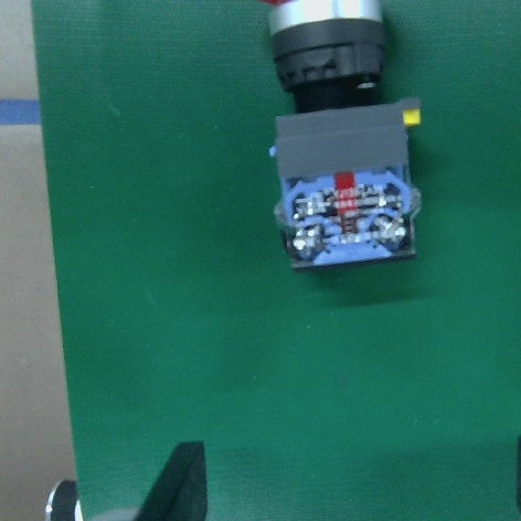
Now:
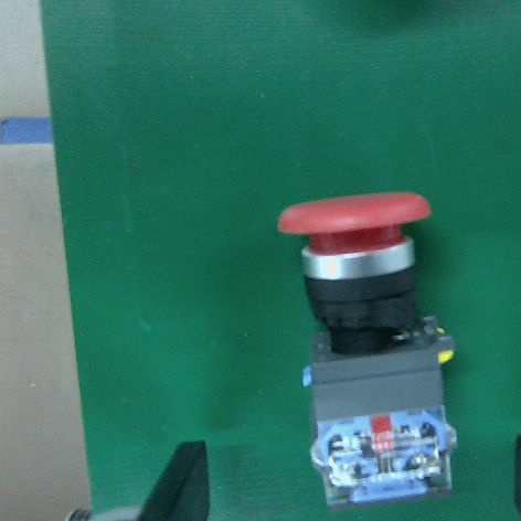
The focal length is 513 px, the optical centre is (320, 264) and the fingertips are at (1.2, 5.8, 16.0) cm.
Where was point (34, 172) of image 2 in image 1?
[26, 153]
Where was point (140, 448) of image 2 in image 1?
[130, 431]
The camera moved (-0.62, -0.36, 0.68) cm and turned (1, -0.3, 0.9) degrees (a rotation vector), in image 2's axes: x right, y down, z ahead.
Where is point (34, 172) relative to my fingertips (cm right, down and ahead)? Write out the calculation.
Match in image 1: (26, 153)
Lens distortion: small
Without the rotation = (26, 153) rotated by (-1, 0.3, -0.9) degrees = (29, 167)
Disparity in x = 29 - 34 = -5 px, too small to triangulate
Depth ≈ 21.0 cm
Right of the camera = (x - centre x) * depth / focal length = (34 - 320) * 21.0 / 513 = -11.7 cm
Down from the camera = (y - centre y) * depth / focal length = (172 - 264) * 21.0 / 513 = -3.8 cm
Offset = (right, down, depth) - fingertips = (-11.7, -3.8, 21.0) - (1.2, 5.8, 16.0) = (-12.9, -9.6, 5.0) cm
If I closed now, would that point be between the fingertips? no
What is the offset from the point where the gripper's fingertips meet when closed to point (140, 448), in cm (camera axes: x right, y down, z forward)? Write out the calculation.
Match in image 1: (130, 431)
Lens distortion: too large to triangulate
Depth ≈ 15.0 cm
Right of the camera = (x - centre x) * depth / focal length = (140 - 320) * 15.0 / 513 = -5.3 cm
Down from the camera = (y - centre y) * depth / focal length = (448 - 264) * 15.0 / 513 = 5.4 cm
Offset = (right, down, depth) - fingertips = (-5.3, 5.4, 15.0) - (1.2, 5.8, 16.0) = (-6.5, -0.4, -1.0) cm
If I closed now, would that point be between the fingertips? no
